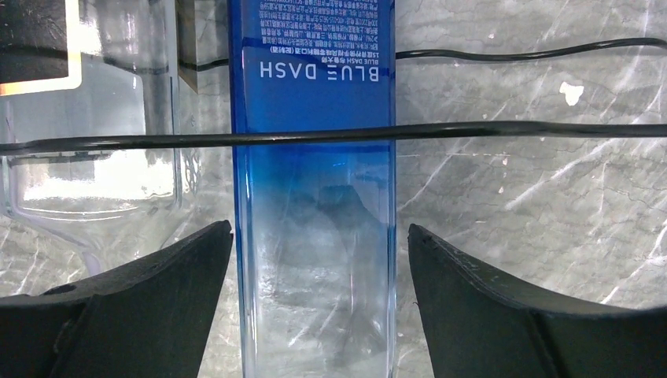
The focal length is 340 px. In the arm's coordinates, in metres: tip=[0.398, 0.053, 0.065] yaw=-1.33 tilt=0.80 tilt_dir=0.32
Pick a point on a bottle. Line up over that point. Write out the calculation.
Bottle: pixel (313, 50)
Where the gripper would land: (318, 231)
Gap right in the picture ≈ 0.001 m
Gap up in the picture ≈ 0.068 m
Picture right, in the arm's axes = (cos(yaw), sin(yaw)) = (cos(-1.33), sin(-1.33)) = (0.238, -0.971)
Picture up, in the arm's axes = (-sin(yaw), cos(yaw)) = (0.971, 0.238)
Move = gap right × picture right + gap up × picture up = 0.001 × (0.238, -0.971) + 0.068 × (0.971, 0.238) = (0.066, 0.015) m
New position = tip + move = (0.398, 0.053) + (0.066, 0.015) = (0.464, 0.068) m
Distance to move = √(0.066² + 0.015²) = 0.068 m
Lined up before moving (within 0.02 m)? 0.068 ≥ 0.02, so no
